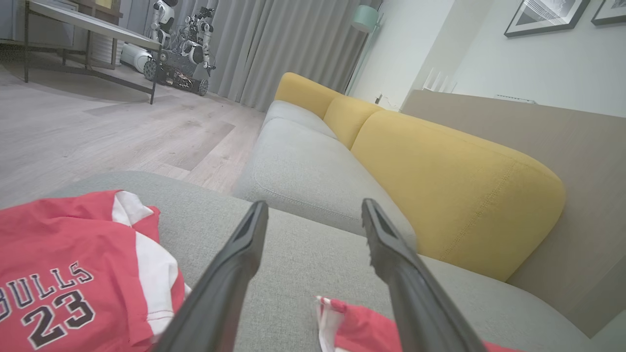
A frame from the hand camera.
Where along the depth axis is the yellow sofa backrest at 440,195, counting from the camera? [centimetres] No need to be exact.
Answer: 77 centimetres
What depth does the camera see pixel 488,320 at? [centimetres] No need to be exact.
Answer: 38 centimetres
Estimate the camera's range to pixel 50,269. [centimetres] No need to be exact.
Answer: 17 centimetres
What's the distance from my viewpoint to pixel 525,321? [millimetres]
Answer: 427 millimetres
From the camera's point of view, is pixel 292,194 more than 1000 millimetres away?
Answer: no
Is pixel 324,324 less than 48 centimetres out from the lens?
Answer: yes
